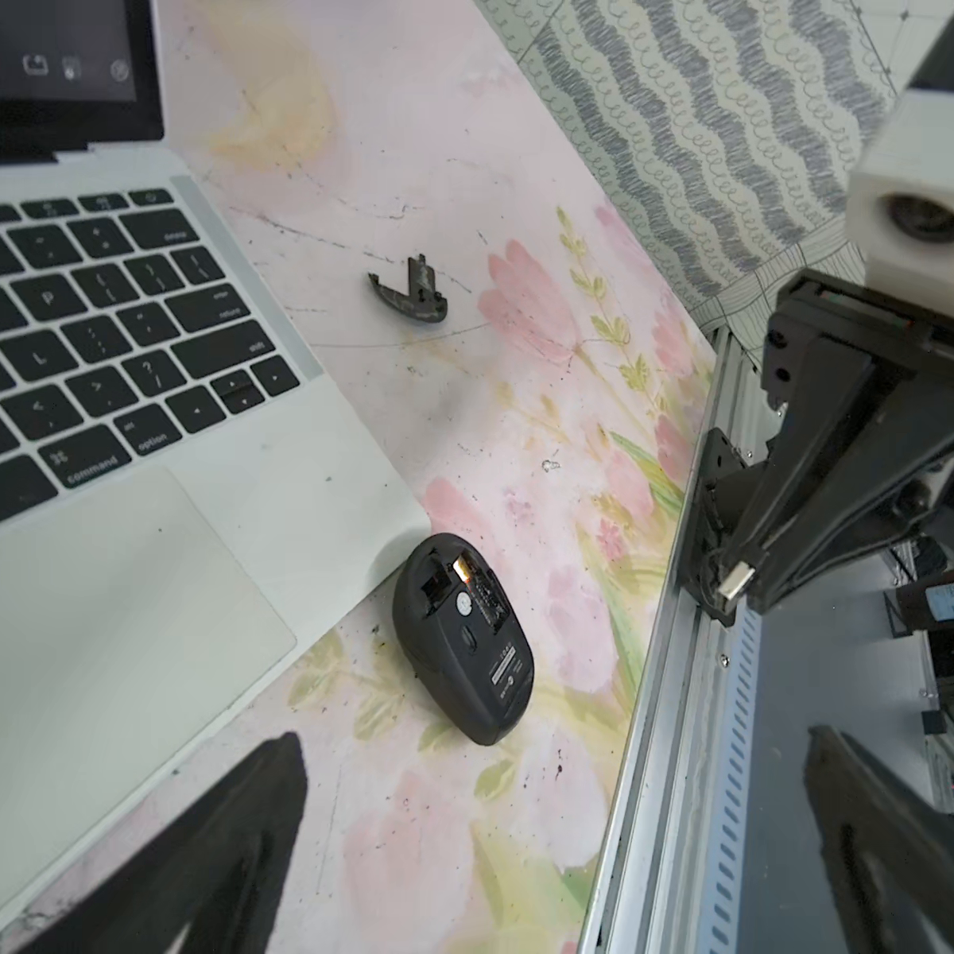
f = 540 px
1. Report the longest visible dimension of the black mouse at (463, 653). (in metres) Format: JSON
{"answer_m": 0.092}
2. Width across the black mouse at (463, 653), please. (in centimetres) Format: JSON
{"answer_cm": 5.9}
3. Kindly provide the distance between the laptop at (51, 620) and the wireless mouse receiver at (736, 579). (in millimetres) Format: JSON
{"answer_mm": 218}
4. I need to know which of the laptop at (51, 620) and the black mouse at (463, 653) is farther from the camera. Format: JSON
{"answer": "black mouse"}
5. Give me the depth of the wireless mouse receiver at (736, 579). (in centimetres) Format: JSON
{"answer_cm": 16.7}
